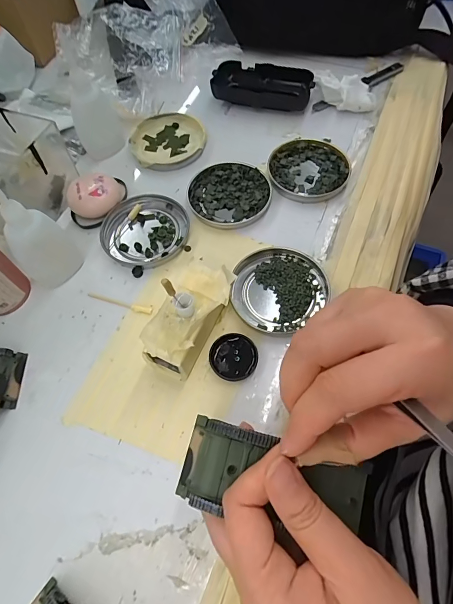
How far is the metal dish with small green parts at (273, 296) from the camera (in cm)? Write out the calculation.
Edge pixels: (229, 291), (330, 291)
Real size ≈ 8.2 cm
Size in pixels = 330 - 229 = 101 px
Focal length ≈ 360 px
Distance = focal length * real size / size in pixels = 360 * 8.2 / 101 = 29.2 cm
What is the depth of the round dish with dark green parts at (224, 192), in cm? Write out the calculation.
Edge pixels: (187, 194), (271, 194)
Real size ≈ 8.1 cm
Size in pixels = 271 - 187 = 84 px
Distance = focal length * real size / size in pixels = 360 * 8.1 / 84 = 34.7 cm
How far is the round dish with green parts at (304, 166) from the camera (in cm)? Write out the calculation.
Edge pixels: (267, 170), (351, 170)
Real size ≈ 8.3 cm
Size in pixels = 351 - 267 = 84 px
Distance = focal length * real size / size in pixels = 360 * 8.3 / 84 = 35.6 cm
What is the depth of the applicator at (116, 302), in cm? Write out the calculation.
Edge pixels: (88, 295), (152, 311)
Real size ≈ 5.5 cm
Size in pixels = sqrt((152 - 88)^2 + (311 - 295)^2) = 66 px
Distance = focal length * real size / size in pixels = 360 * 5.5 / 66 = 30.0 cm
